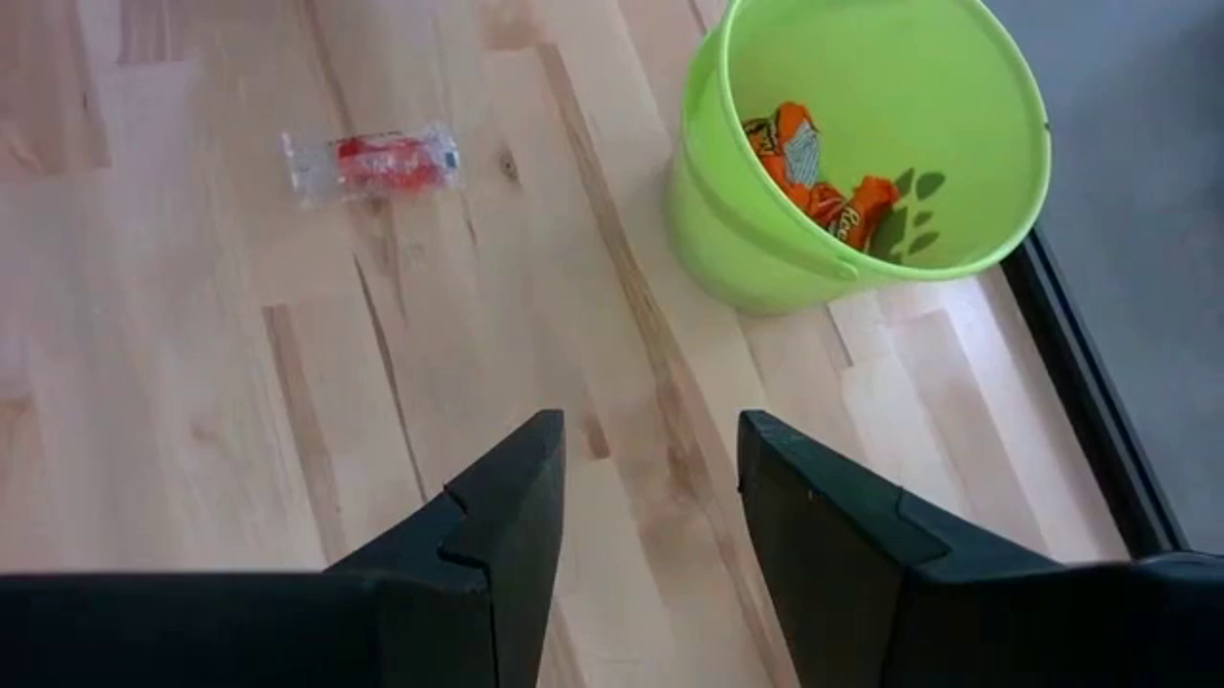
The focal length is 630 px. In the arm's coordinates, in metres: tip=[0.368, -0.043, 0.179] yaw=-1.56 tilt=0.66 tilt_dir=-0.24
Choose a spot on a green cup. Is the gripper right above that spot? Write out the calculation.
Green cup: at (907, 75)
Where the gripper would land: (557, 490)
Gap right in the image ≈ 0.155 m
Gap up in the image ≈ 0.189 m
Image right, in the arm's axes = (cos(yaw), sin(yaw)) = (cos(-1.56), sin(-1.56)) = (0.011, -1.000)
Image up, in the arm's axes = (-sin(yaw), cos(yaw)) = (1.000, 0.011)
Move = gap right × image right + gap up × image up = 0.155 × (0.011, -1.000) + 0.189 × (1.000, 0.011) = (0.191, -0.153) m
New position = tip + move = (0.368, -0.043) + (0.191, -0.153) = (0.559, -0.196) m
Distance to move = √(0.191² + (-0.153)²) = 0.245 m
Lined up (within 0.02 m)? 0.245 ≥ 0.02, so no
